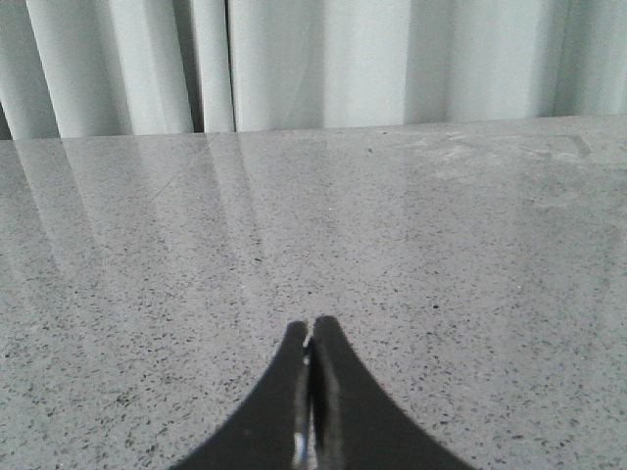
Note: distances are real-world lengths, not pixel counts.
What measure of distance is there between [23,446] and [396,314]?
187 mm

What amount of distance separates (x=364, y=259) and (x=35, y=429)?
206 mm

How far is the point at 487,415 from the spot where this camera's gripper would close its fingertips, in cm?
12.4

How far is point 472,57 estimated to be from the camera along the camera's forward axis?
620 millimetres

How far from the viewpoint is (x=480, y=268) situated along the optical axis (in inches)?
12.17

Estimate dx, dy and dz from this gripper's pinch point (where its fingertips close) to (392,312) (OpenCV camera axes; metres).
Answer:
(0.043, 0.019, 0.157)

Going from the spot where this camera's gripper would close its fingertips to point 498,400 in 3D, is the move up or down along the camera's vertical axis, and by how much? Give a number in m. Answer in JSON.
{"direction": "down", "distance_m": 0.045}

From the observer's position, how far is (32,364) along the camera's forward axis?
0.253m

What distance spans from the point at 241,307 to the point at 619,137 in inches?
18.90

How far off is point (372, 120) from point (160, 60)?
29.2 centimetres

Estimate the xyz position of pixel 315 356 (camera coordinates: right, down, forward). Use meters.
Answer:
(0.001, 0.026, 0.093)

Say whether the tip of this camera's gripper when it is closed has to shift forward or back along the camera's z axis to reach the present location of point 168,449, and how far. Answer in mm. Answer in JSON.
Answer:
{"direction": "forward", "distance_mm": 83}

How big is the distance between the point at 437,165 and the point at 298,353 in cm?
42.8

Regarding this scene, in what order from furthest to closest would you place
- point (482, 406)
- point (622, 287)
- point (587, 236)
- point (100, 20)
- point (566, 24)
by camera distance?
point (100, 20)
point (566, 24)
point (587, 236)
point (622, 287)
point (482, 406)

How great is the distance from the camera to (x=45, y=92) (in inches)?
27.94

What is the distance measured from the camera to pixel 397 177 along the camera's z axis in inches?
18.51

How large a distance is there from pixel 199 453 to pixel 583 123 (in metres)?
0.656

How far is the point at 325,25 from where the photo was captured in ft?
2.000

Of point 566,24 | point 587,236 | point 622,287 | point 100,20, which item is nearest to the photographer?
point 622,287

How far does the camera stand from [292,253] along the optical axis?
13.52 inches

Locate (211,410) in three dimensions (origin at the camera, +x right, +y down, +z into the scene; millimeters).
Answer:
(-44, 83, 216)

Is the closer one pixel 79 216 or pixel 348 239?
pixel 348 239

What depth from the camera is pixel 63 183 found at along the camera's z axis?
1.686ft

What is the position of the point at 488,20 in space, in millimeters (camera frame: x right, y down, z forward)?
(218, -249, 596)

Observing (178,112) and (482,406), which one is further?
(178,112)

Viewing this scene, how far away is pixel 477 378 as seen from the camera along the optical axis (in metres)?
0.224

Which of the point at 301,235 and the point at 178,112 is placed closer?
the point at 301,235
